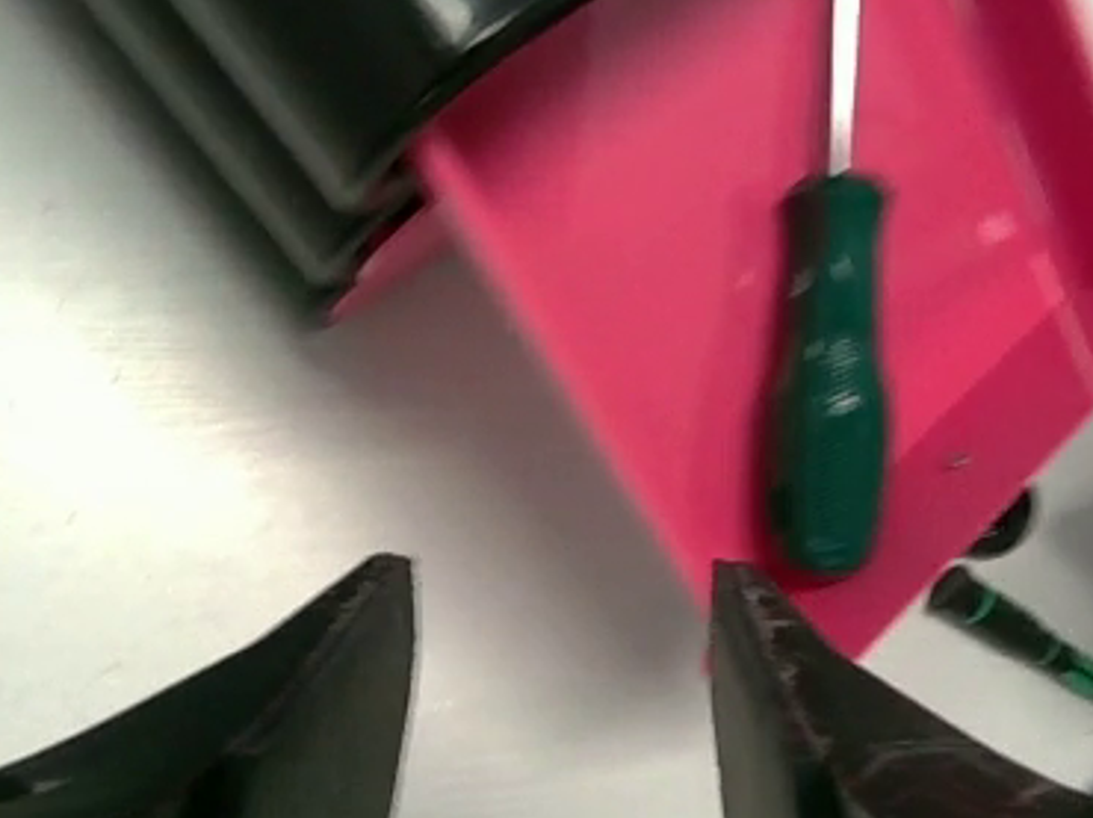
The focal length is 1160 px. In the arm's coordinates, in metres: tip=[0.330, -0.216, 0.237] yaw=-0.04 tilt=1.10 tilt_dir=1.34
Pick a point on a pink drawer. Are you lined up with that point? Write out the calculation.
Pink drawer: pixel (624, 234)
Where the gripper would land if lowered straight down: (331, 627)
Gap right in the image: about 0.046 m
Gap up in the image: about 0.087 m
Image right, in the arm's axes = (cos(yaw), sin(yaw)) = (cos(-0.04), sin(-0.04)) = (0.999, -0.040)
Image up, in the arm's axes = (-sin(yaw), cos(yaw)) = (0.040, 0.999)
Move = gap right * image right + gap up * image up = 0.046 * (0.999, -0.040) + 0.087 * (0.040, 0.999) = (0.049, 0.085) m
Target = tip + move = (0.330, -0.216) + (0.049, 0.085) = (0.379, -0.131) m
Length of the move = sqrt(0.049^2 + 0.085^2) = 0.098 m
Lined up (within 0.02 m)? 0.098 >= 0.02, so no
